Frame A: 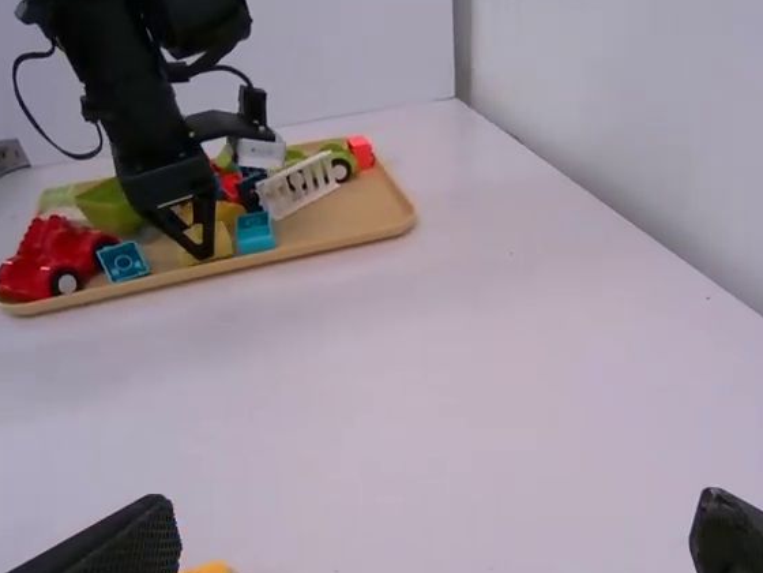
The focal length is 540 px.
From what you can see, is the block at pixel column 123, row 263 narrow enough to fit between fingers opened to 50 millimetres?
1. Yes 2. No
1. Yes

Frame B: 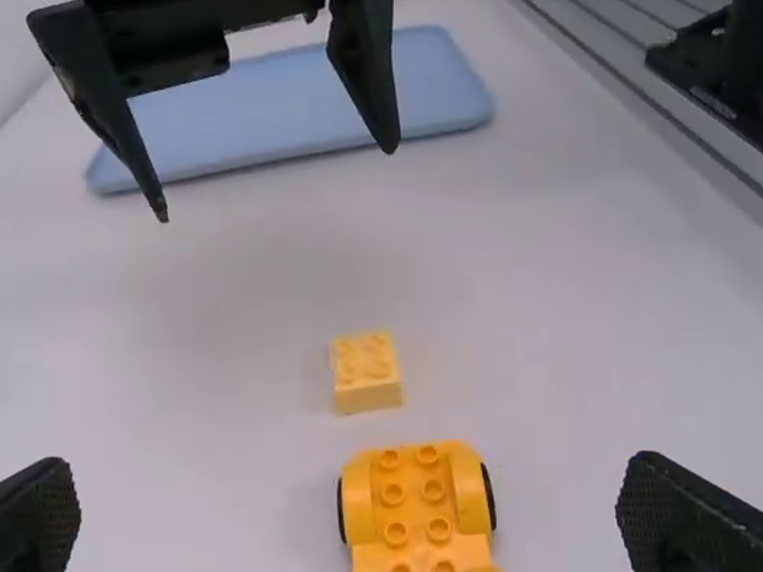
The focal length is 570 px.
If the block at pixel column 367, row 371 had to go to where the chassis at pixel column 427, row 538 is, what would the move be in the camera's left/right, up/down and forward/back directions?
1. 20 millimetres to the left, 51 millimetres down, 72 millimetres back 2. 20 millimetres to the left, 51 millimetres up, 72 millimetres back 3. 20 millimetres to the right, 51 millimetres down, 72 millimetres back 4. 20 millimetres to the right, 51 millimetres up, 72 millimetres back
3. 20 millimetres to the right, 51 millimetres down, 72 millimetres back

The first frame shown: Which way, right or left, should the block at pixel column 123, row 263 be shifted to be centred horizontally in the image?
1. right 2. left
1. right

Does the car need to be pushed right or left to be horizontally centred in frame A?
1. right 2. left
1. right

